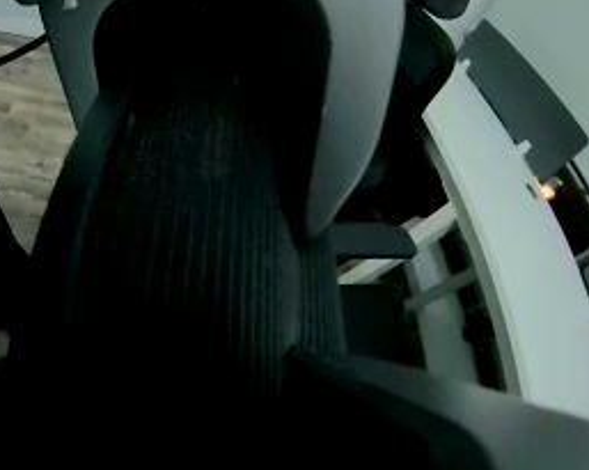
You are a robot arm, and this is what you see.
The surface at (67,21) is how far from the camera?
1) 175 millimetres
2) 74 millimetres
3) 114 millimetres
2)
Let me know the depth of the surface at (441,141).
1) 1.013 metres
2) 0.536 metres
1)
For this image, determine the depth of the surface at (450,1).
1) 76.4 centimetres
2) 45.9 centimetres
1)
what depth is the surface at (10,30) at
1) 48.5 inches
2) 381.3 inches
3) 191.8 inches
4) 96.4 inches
1)
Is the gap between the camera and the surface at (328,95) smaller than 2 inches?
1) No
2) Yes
1)
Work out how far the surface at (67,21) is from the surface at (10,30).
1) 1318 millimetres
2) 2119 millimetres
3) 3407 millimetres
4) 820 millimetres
2)
